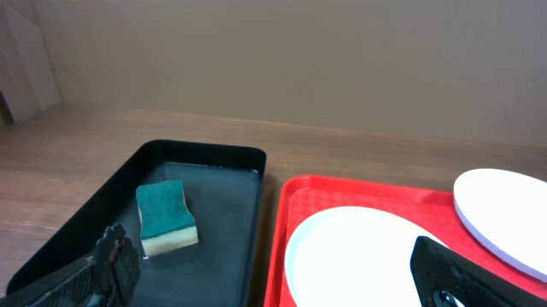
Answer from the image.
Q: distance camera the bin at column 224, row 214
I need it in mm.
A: Seen from the camera, the bin at column 224, row 214 lies at a depth of 348mm.
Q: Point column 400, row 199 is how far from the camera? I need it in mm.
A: In this image, the depth of point column 400, row 199 is roughly 401mm.
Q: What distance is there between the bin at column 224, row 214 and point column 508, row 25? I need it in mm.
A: Measured point to point, the bin at column 224, row 214 and point column 508, row 25 are 593mm apart.
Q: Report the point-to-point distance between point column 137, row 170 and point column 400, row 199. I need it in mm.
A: The estimated distance from point column 400, row 199 to point column 137, row 170 is 376mm.
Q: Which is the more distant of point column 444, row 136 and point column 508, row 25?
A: Of point column 444, row 136 and point column 508, row 25, the camera is farther from point column 444, row 136.
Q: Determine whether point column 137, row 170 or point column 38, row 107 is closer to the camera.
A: Depth-wise, of point column 137, row 170 and point column 38, row 107, the nearer is point column 137, row 170.
